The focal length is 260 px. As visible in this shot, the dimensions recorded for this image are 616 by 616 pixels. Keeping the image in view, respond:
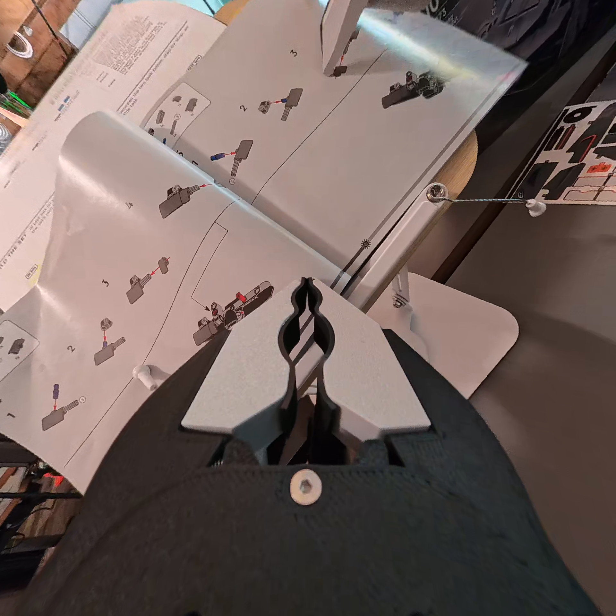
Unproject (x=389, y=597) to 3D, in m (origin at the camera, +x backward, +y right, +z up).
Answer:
(-0.037, 0.012, -0.042)

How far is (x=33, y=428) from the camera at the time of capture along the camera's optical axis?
18.3 centimetres

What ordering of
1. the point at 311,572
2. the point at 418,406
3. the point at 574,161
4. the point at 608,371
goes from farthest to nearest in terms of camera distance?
the point at 574,161 > the point at 608,371 > the point at 418,406 > the point at 311,572

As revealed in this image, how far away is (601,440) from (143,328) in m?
0.337

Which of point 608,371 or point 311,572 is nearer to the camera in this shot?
point 311,572

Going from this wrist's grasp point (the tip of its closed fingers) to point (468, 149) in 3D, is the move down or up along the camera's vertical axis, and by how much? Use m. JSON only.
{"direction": "up", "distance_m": 0.096}

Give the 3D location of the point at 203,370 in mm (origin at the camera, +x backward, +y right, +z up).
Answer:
(-79, -32, -19)

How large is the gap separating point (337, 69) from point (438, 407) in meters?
0.232

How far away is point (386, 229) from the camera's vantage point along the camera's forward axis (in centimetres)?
17.2

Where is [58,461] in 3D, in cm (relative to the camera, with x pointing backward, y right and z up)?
(-18.2, -17.5, -10.8)

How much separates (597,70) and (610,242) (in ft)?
0.889

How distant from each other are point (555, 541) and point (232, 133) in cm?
36.6

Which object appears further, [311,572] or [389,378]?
[389,378]

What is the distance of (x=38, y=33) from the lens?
4096 millimetres

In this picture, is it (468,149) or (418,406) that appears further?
(468,149)

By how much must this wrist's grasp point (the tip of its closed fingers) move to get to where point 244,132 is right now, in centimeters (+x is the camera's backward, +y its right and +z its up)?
(-3.2, -4.5, 11.0)

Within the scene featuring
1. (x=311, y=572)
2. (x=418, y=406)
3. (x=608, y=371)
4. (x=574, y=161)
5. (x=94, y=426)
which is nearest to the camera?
(x=311, y=572)

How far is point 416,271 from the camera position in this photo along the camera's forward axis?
0.356 m

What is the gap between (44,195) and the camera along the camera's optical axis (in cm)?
21.2

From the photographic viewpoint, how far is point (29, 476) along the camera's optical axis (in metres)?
1.452

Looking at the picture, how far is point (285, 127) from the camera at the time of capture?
0.183 meters

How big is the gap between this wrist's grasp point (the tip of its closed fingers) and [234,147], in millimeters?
115

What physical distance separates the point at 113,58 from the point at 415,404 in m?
0.356

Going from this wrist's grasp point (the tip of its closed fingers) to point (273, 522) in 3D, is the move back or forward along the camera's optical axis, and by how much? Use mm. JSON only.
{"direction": "back", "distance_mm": 107}

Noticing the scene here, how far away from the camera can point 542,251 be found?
0.271 metres

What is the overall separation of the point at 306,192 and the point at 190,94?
0.116m

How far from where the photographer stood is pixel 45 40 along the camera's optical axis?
4.252 meters
